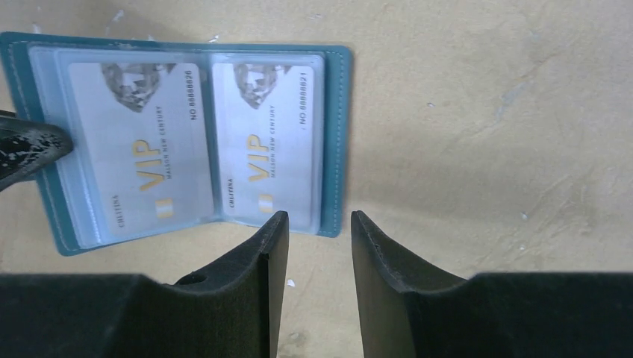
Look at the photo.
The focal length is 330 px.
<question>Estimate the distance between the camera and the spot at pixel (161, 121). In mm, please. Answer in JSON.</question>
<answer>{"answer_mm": 163}</answer>
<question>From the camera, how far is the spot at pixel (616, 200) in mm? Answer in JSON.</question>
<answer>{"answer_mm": 163}</answer>
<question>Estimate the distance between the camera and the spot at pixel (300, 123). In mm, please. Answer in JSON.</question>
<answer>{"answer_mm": 163}</answer>
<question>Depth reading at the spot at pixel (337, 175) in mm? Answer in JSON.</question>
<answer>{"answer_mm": 178}</answer>
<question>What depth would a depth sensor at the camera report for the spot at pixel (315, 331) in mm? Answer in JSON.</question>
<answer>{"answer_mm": 225}</answer>
